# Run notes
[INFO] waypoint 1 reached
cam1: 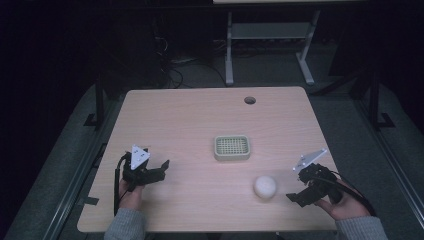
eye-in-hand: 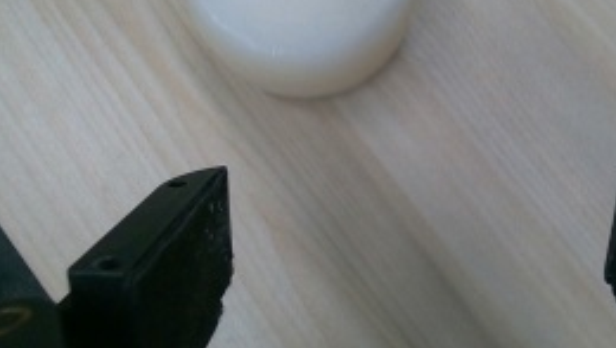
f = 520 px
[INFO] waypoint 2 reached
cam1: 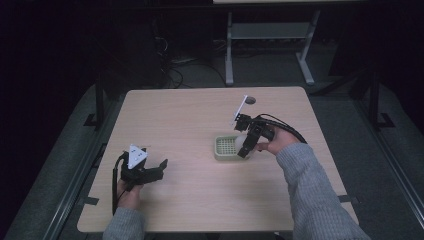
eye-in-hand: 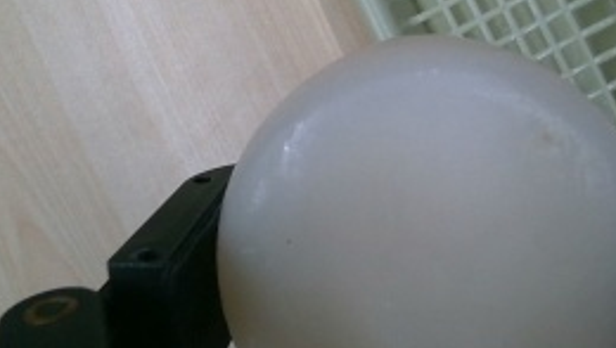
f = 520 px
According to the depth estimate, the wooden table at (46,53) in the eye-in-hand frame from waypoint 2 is 0.208 m from the camera.
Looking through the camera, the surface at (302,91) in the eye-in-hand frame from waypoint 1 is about 0.145 m away.
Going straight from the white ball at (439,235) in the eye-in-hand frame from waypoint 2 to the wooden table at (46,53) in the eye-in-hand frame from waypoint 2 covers 0.191 m.
